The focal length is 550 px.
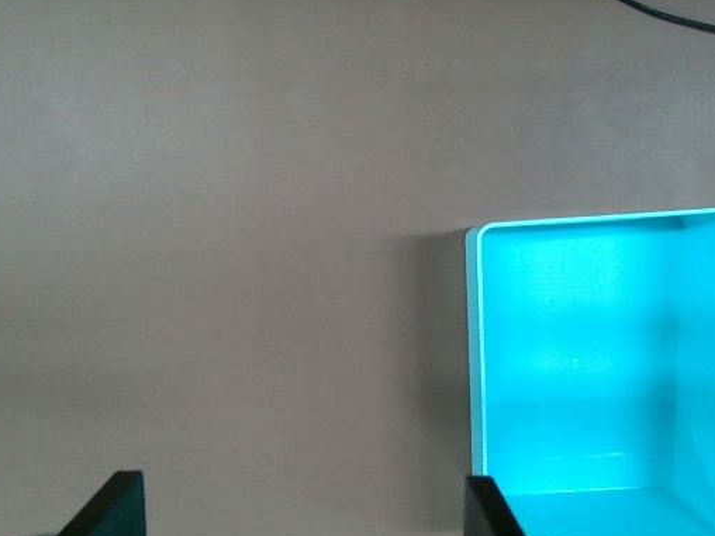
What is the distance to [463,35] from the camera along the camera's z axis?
53.4 centimetres

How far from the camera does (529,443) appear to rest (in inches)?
22.99

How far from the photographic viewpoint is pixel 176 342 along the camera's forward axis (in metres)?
0.570

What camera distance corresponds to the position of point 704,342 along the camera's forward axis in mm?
535

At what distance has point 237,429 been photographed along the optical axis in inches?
22.91

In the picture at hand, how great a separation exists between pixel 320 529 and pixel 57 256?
1.345 ft

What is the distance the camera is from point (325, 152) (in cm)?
54.7

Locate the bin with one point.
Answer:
[610, 221]

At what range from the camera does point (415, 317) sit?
1.865 feet

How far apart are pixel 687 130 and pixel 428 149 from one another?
0.257 m

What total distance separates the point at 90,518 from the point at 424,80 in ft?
1.637

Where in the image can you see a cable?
(683,21)

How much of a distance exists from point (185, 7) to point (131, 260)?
25.5cm

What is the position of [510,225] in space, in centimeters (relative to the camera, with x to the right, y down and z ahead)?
(12.9, -3.5, 46.5)

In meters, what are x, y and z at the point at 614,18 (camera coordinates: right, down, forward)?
(0.247, -0.240, 0.533)

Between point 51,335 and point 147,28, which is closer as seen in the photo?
point 147,28

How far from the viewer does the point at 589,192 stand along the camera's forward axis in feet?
1.816
